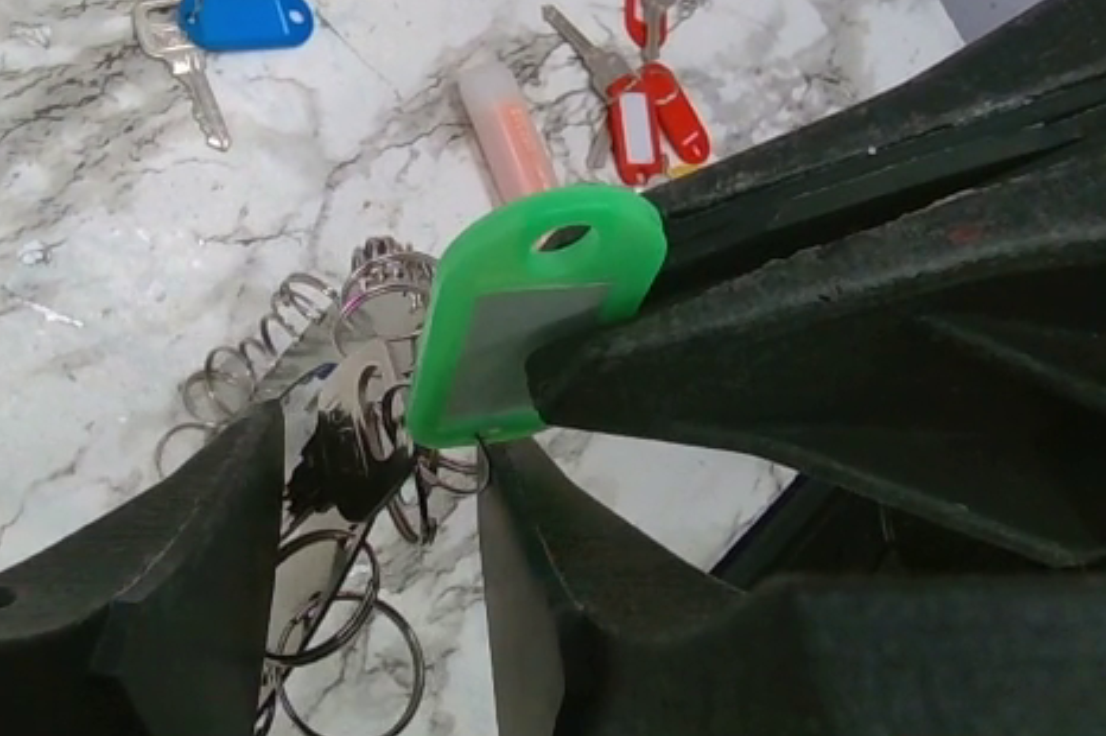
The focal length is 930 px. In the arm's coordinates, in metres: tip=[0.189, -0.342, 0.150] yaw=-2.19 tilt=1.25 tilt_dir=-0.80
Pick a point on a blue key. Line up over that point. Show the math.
Blue key: at (226, 17)
Where the gripper would land: (378, 426)
Error right in the picture ~ 0.004 m
Error up in the picture ~ 0.159 m
Picture right, in the arm's axes = (cos(yaw), sin(yaw)) = (cos(-2.19), sin(-2.19)) = (-0.580, -0.814)
Picture up, in the arm's axes = (-sin(yaw), cos(yaw)) = (0.814, -0.580)
Move = error right * picture right + error up * picture up = 0.004 * (-0.580, -0.814) + 0.159 * (0.814, -0.580) = (0.127, -0.095) m
New position = tip + move = (0.189, -0.342) + (0.127, -0.095) = (0.316, -0.437) m
Distance to move = sqrt(0.127**2 + (-0.095)**2) = 0.159 m
Lined up before moving (within 0.02 m)? 0.159 >= 0.02, so no
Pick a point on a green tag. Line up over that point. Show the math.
Green tag: at (563, 262)
Where the gripper would land: (378, 426)
Error right in the picture ~ -0.016 m (measured parallel to the ground, though from here the point appears right of the landing spot)
Error up in the picture ~ 0.002 m
Picture right, in the arm's axes = (cos(yaw), sin(yaw)) = (cos(-2.19), sin(-2.19)) = (-0.580, -0.814)
Picture up, in the arm's axes = (-sin(yaw), cos(yaw)) = (0.814, -0.580)
Move = error right * picture right + error up * picture up = -0.016 * (-0.580, -0.814) + 0.002 * (0.814, -0.580) = (0.011, 0.012) m
New position = tip + move = (0.189, -0.342) + (0.011, 0.012) = (0.200, -0.330) m
Distance to move = sqrt(0.011**2 + 0.012**2) = 0.016 m
Lined up before moving (within 0.02 m)? 0.016 < 0.02, so yes
